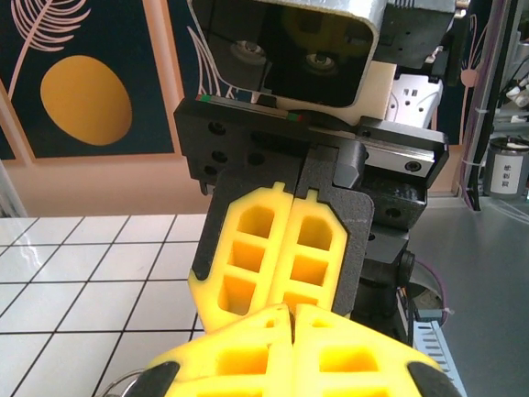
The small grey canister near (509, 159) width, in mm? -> Approximately 81 millimetres.
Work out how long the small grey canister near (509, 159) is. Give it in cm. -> It comes to about 12.8 centimetres.
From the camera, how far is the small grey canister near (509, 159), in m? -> Around 0.707 metres.
